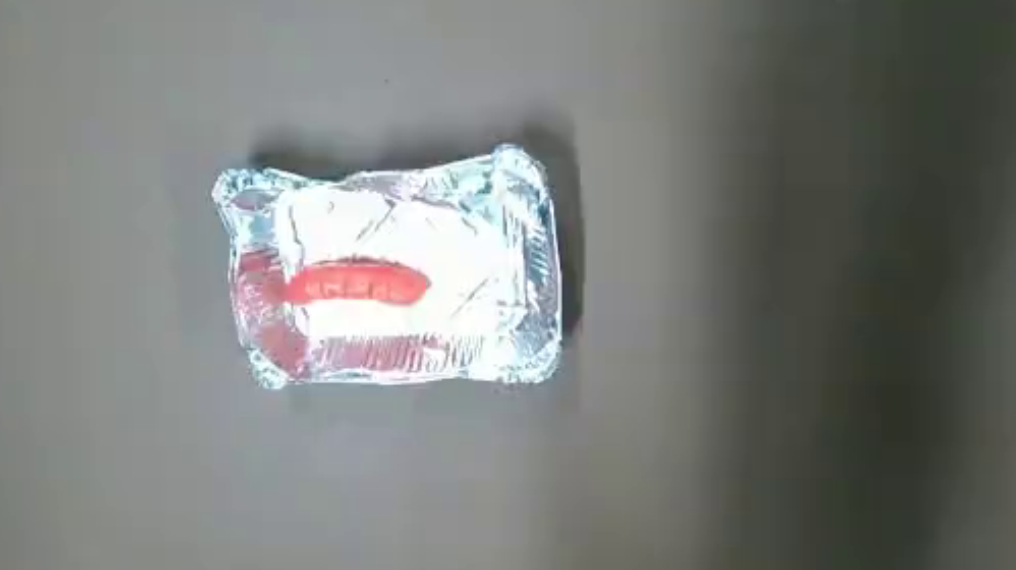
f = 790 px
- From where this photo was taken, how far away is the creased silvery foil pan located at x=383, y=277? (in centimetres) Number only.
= 55.7
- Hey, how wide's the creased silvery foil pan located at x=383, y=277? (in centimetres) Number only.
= 14.3
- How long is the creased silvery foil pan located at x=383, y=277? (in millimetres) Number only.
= 223
